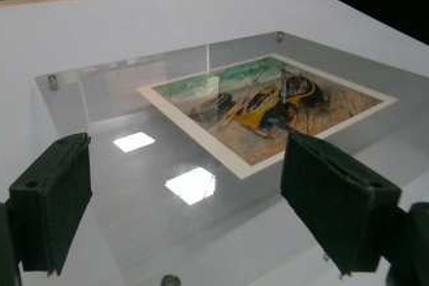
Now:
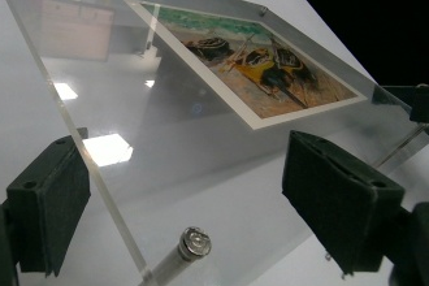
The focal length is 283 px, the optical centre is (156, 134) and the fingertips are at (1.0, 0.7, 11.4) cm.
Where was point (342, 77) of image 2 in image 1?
[366, 83]
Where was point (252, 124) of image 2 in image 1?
[241, 173]
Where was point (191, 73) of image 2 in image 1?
[190, 141]
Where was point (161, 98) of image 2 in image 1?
[161, 174]
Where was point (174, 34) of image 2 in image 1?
[178, 107]
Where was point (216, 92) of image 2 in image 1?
[210, 153]
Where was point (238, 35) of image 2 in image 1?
[244, 81]
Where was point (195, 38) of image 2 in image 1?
[198, 103]
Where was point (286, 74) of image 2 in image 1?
[291, 107]
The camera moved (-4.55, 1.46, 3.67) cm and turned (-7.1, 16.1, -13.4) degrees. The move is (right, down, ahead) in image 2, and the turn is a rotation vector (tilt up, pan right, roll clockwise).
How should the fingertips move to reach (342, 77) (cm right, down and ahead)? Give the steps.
Same point in image 1: (366, 83)
Lens distortion: small
With the camera's turn undone = (366, 83) rotated by (7.1, -16.1, 13.4) degrees = (273, 92)
Parallax in x = 273 - 342 = -69 px
Pixels from centre = 273 - 156 = 117 px
Depth = (focal length * move right - pixels from centre * move ahead) / parallax = (283 * (-4.55) - 117 * 3.67) / (-69) = (-1287.65 - 429.39) / (-69) = -1717.04 / (-69) = 24.9 cm
Right of the camera ~ 16.6 cm
Down from the camera ~ -5.1 cm
Offset = (right, down, depth) - fingertips = (16.6, -5.1, 24.9) - (1.0, 0.7, 11.4) = (15.6, -5.8, 13.5) cm
If I closed now, would that point be between the fingertips? no
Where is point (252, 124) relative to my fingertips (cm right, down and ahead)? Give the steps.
Same point in image 1: (241, 173)
Lens distortion: small
With the camera's turn undone = (241, 173) rotated by (7.1, -16.1, 13.4) degrees = (152, 146)
Parallax in x = 152 - 252 = -100 px
Pixels from centre = 152 - 156 = -4 px
Depth = (focal length * move right - pixels from centre * move ahead) / parallax = (283 * (-4.55) - (-4) * 3.67) / (-100) = (-1287.65 - (-14.68)) / (-100) = -1272.97 / (-100) = 12.7 cm
Right of the camera = (x - centre x) * depth / focal length = (252 - 156) * 12.7 / 283 = 4.3 cm
Down from the camera = (y - centre y) * depth / focal length = (124 - 134) * 12.7 / 283 = -0.4 cm
Offset = (right, down, depth) - fingertips = (4.3, -0.4, 12.7) - (1.0, 0.7, 11.4) = (3.3, -1.1, 1.3) cm
If I closed now, would that point be between the fingertips? no
